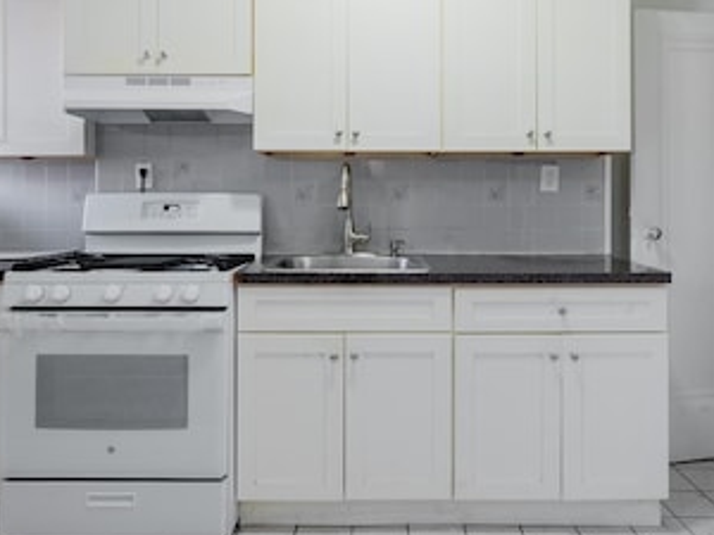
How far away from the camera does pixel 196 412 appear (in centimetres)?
239

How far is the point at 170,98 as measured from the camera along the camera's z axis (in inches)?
105

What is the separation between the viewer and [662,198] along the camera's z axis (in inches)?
119

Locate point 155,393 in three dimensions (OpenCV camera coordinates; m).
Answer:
(-0.68, 0.42, 2.39)

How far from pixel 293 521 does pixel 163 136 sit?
173 centimetres

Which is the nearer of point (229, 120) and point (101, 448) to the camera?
point (101, 448)

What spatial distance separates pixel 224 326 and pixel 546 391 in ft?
3.78

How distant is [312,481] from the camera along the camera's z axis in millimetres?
2515

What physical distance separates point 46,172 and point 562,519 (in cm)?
264

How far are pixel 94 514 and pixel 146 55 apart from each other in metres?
1.68

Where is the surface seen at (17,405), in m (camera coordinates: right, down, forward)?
(-1.14, 0.45, 2.40)

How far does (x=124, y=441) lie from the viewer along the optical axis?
94.4 inches

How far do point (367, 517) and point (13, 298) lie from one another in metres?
1.46

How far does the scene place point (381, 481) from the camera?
98.9 inches

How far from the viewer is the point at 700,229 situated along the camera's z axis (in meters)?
3.08

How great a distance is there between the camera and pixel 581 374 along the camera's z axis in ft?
8.08

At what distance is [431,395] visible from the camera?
2.48m

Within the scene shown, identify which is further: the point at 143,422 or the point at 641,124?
the point at 641,124

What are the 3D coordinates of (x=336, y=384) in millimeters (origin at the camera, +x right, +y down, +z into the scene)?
(-70, 402, 2484)

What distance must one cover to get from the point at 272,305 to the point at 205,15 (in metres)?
1.18
